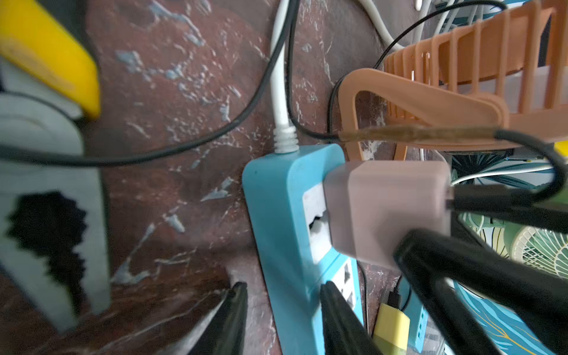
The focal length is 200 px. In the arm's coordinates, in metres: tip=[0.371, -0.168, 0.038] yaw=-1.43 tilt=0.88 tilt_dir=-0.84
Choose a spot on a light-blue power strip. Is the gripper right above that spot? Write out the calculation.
Light-blue power strip: pixel (279, 176)
Where the gripper would land: (283, 289)
Gap right in the picture ≈ -0.009 m
Gap up in the picture ≈ 0.051 m
Picture right, in the arm's axes = (cos(yaw), sin(yaw)) = (cos(-1.43), sin(-1.43)) = (0.140, -0.990)
Picture up, in the arm's axes = (-sin(yaw), cos(yaw)) = (0.990, 0.140)
Move = gap right × picture right + gap up × picture up = -0.009 × (0.140, -0.990) + 0.051 × (0.990, 0.140) = (0.049, 0.016) m
Target = tip + move = (0.371, -0.168) + (0.049, 0.016) = (0.420, -0.152) m
Length of the move = √(0.049² + 0.016²) = 0.052 m
Lined up (within 0.02 m)? 0.052 ≥ 0.02, so no
